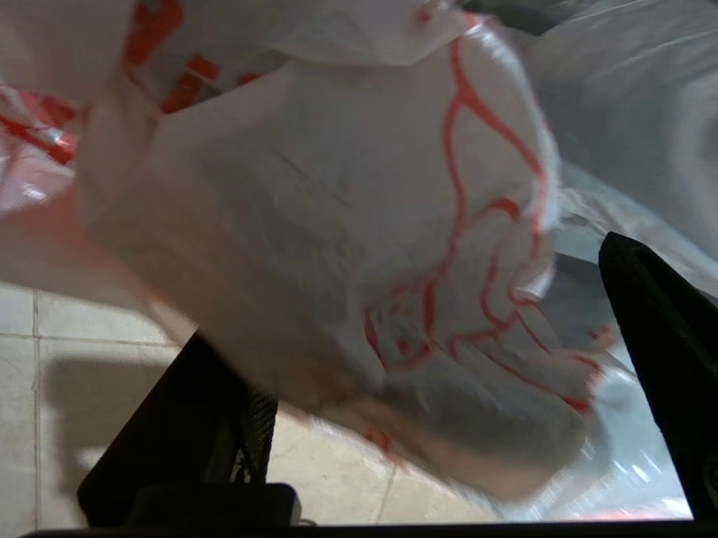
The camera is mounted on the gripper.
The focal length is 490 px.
the surface at (78,418) depth: 0.395 m
3D distance between the surface at (373,509) and the surface at (69,410): 0.302 m
the surface at (373,509)-the surface at (12,384) closer to camera: The surface at (12,384)
closer one (the surface at (100,440), the surface at (330,488)): The surface at (100,440)
